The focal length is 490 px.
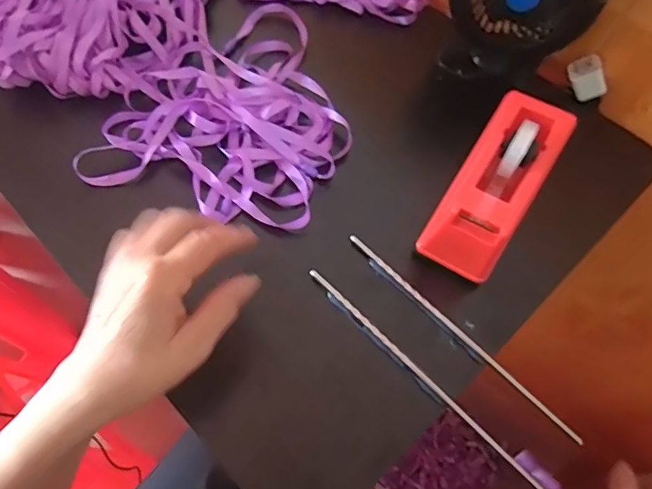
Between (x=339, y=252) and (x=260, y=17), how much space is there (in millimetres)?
310

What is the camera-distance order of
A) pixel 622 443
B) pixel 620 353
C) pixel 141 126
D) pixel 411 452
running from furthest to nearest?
1. pixel 411 452
2. pixel 622 443
3. pixel 620 353
4. pixel 141 126

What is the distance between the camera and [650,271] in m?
0.66

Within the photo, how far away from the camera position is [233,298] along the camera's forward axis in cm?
29.7

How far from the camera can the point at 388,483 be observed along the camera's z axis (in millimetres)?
1005

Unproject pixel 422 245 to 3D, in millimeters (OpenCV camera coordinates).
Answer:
(77, 2, 419)

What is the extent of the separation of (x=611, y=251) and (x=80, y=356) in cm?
65.1

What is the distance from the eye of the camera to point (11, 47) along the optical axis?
0.44 m

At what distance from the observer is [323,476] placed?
0.33 m

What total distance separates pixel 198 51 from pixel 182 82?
5.9 cm

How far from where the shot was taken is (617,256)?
2.215 feet

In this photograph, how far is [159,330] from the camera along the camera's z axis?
0.26m

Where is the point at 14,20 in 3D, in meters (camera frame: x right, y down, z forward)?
(-0.298, -0.213, 0.441)

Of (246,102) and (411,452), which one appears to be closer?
(246,102)

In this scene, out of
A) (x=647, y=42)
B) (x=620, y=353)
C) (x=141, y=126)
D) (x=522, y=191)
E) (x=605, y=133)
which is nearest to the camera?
(x=522, y=191)

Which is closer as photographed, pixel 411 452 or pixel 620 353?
pixel 620 353

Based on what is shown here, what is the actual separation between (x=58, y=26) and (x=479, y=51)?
0.42 m

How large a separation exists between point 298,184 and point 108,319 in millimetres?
227

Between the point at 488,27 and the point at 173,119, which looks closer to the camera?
the point at 173,119

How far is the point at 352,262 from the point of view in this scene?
41.8 centimetres

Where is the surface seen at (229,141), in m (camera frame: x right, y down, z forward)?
(-0.095, -0.098, 0.463)

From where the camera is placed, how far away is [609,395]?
0.84 meters
